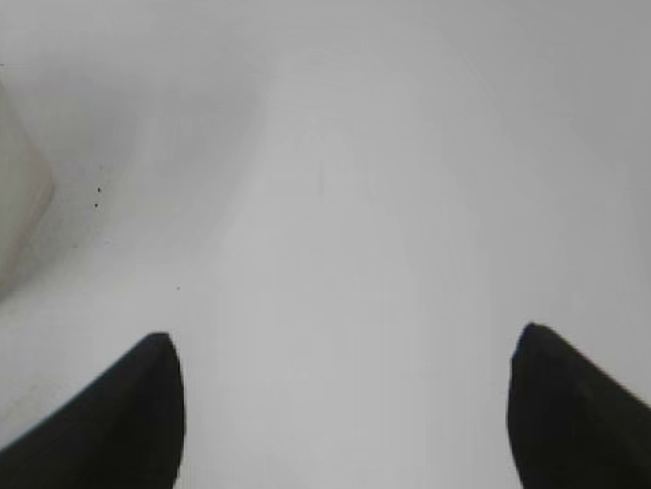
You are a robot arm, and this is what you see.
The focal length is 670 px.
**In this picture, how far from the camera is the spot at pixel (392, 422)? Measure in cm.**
34.9

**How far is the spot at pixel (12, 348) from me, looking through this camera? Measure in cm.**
38.3

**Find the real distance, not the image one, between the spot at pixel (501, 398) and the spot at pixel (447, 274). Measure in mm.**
81

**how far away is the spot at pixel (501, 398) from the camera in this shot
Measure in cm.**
35.4

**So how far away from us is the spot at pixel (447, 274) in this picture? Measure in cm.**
39.9

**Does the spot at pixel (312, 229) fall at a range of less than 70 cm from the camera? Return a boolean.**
true

